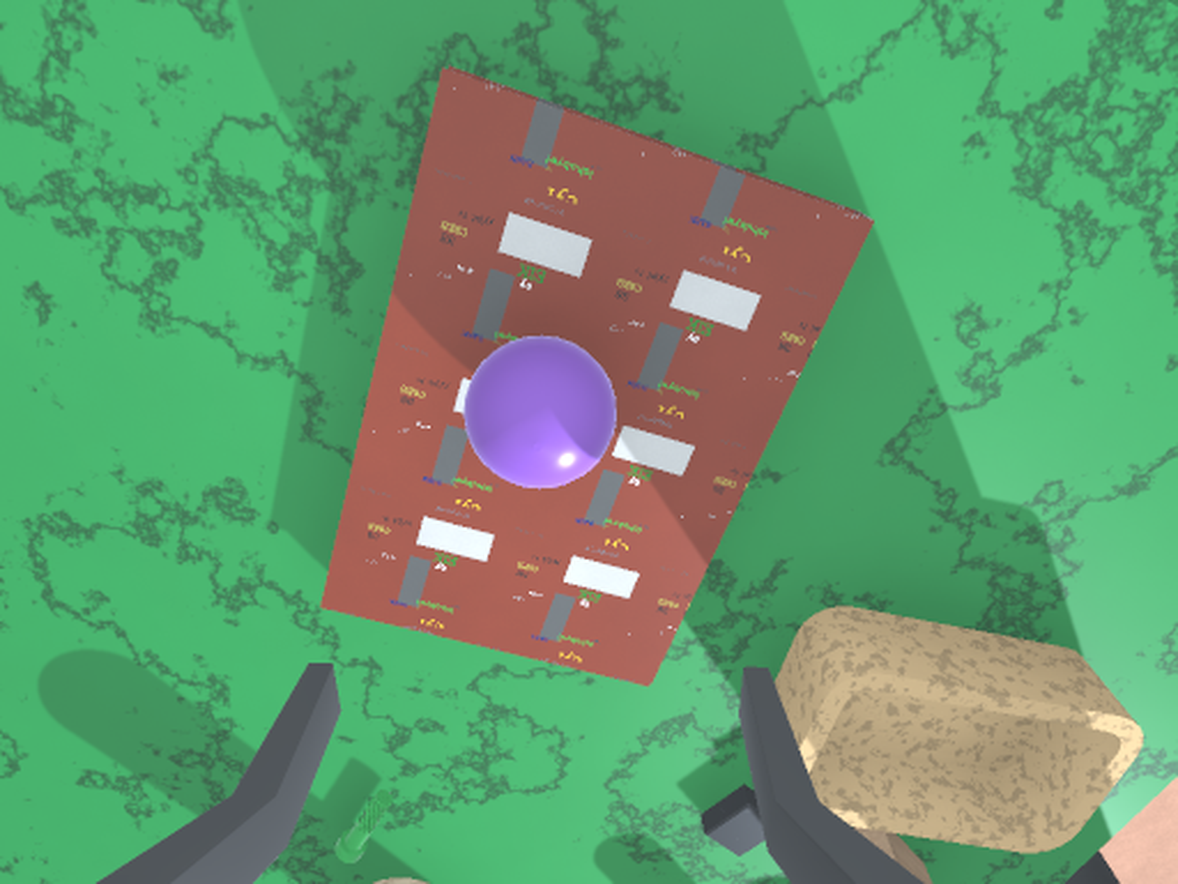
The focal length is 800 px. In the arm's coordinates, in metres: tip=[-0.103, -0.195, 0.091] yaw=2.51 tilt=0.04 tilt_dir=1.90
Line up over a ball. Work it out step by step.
Ball: at (539, 413)
Going straight down, the gripper lands at: (550, 471)
Gap right in the image ≈ -0.003 m
Gap up in the image ≈ 0.018 m
Image right, in the arm's axes = (cos(yaw), sin(yaw)) = (cos(2.51), sin(2.51)) = (-0.807, 0.590)
Image up, in the arm's axes = (-sin(yaw), cos(yaw)) = (-0.590, -0.807)
Move = gap right × image right + gap up × image up = -0.003 × (-0.807, 0.590) + 0.018 × (-0.590, -0.807) = (-0.008, -0.016) m
New position = tip + move = (-0.103, -0.195) + (-0.008, -0.016) = (-0.111, -0.211) m
Length of the move = √((-0.008)² + (-0.016)²) = 0.018 m
Lined up already (within 0.02 m)? 0.018 < 0.02, so yes
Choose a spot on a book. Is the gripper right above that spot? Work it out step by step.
Book: at (670, 334)
Going straight down, the gripper lands at: (550, 471)
Gap right in the image ≈ 0.034 m
Gap up in the image ≈ 0.024 m
Image right, in the arm's axes = (cos(yaw), sin(yaw)) = (cos(2.51), sin(2.51)) = (-0.807, 0.590)
Image up, in the arm's axes = (-sin(yaw), cos(yaw)) = (-0.590, -0.807)
Move = gap right × image right + gap up × image up = 0.034 × (-0.807, 0.590) + 0.024 × (-0.590, -0.807) = (-0.042, 0.001) m
New position = tip + move = (-0.103, -0.195) + (-0.042, 0.001) = (-0.145, -0.194) m
Length of the move = √((-0.042)² + 0.001²) = 0.042 m
Lined up (within 0.02 m)? 0.042 ≥ 0.02, so no
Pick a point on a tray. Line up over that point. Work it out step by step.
Tray: at (953, 747)
Going straight down, the gripper lands at: (550, 471)
Gap right in the image ≈ 0.164 m
Gap up in the image ≈ -0.161 m
Image right, in the arm's axes = (cos(yaw), sin(yaw)) = (cos(2.51), sin(2.51)) = (-0.807, 0.590)
Image up, in the arm's axes = (-sin(yaw), cos(yaw)) = (-0.590, -0.807)
Move = gap right × image right + gap up × image up = 0.164 × (-0.807, 0.590) + (-0.161) × (-0.590, -0.807) = (-0.037, 0.227) m
New position = tip + move = (-0.103, -0.195) + (-0.037, 0.227) = (-0.140, 0.032) m
Length of the move = √((-0.037)² + 0.227²) = 0.230 m
Lined up already (within 0.02 m)? 0.230 ≥ 0.02, so no
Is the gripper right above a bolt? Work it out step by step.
Bolt: at (362, 829)
Going straight down, the gripper lands at: (550, 471)
Gap right in the image ≈ -0.085 m
Gap up in the image ≈ -0.199 m
Image right, in the arm's axes = (cos(yaw), sin(yaw)) = (cos(2.51), sin(2.51)) = (-0.807, 0.590)
Image up, in the arm's axes = (-sin(yaw), cos(yaw)) = (-0.590, -0.807)
Move = gap right × image right + gap up × image up = -0.085 × (-0.807, 0.590) + (-0.199) × (-0.590, -0.807) = (0.186, 0.110) m
New position = tip + move = (-0.103, -0.195) + (0.186, 0.110) = (0.083, -0.085) m
Length of the move = √(0.186² + 0.110²) = 0.216 m
Lined up (within 0.02 m)? 0.216 ≥ 0.02, so no
